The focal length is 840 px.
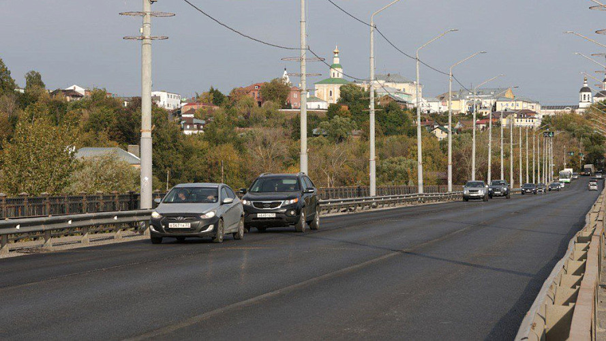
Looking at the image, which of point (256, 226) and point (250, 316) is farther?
point (256, 226)

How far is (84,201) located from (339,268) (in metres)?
12.2

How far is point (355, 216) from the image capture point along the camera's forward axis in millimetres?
38938

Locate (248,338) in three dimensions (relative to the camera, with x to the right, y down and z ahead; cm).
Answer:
(-52, 160, 803)

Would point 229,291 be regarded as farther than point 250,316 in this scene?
Yes

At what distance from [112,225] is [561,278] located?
58.7ft

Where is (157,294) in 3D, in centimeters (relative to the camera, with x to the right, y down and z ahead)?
(-195, 167, 1134)

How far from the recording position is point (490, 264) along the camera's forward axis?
52.1ft

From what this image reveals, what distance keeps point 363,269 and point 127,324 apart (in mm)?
6674

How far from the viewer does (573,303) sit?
8242mm

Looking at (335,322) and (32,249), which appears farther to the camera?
(32,249)

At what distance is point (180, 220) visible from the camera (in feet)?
68.0

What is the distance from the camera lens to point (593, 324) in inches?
271

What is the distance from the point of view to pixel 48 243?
19.6 metres

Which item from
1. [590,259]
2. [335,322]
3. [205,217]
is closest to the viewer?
[335,322]

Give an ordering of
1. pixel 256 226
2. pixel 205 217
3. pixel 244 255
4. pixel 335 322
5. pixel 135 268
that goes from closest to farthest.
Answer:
pixel 335 322
pixel 135 268
pixel 244 255
pixel 205 217
pixel 256 226

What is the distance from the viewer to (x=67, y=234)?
2311 centimetres

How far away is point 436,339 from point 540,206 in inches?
1857

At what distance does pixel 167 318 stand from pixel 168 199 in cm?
1287

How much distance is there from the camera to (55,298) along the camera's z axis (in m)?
11.0

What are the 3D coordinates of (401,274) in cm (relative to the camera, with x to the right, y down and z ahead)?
(163, 172, 1397)

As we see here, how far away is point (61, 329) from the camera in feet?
28.2

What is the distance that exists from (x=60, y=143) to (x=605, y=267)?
3823cm
